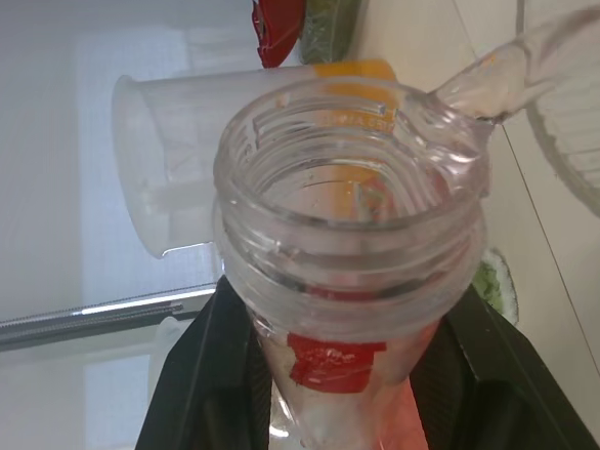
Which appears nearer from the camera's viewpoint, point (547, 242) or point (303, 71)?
point (547, 242)

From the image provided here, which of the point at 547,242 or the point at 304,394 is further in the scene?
the point at 547,242

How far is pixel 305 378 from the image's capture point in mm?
64

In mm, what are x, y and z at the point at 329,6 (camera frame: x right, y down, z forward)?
(31, -230, 424)

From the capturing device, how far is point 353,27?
0.470 metres

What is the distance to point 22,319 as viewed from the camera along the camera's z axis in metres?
0.761

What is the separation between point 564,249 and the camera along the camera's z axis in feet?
0.650

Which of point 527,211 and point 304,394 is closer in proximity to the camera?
point 304,394

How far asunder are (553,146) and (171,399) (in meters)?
0.205

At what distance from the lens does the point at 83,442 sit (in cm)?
72.8

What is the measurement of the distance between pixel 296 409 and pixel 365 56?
17.56 inches

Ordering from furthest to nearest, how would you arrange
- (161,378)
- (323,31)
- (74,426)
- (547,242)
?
1. (74,426)
2. (323,31)
3. (547,242)
4. (161,378)

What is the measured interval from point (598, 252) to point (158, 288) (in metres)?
0.725

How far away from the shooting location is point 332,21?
44.4 centimetres

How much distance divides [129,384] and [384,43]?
712mm

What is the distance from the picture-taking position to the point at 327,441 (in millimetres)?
85

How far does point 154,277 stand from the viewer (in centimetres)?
77.4

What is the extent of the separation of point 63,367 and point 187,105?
64.3 cm

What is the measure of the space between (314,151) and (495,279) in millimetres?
221

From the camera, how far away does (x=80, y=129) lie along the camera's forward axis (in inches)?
32.50

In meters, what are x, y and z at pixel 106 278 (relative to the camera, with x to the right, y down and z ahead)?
(-0.373, 0.103, 0.775)

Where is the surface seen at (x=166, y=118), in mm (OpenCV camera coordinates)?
(-118, -94, 355)

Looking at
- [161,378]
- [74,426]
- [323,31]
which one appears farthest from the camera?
[74,426]
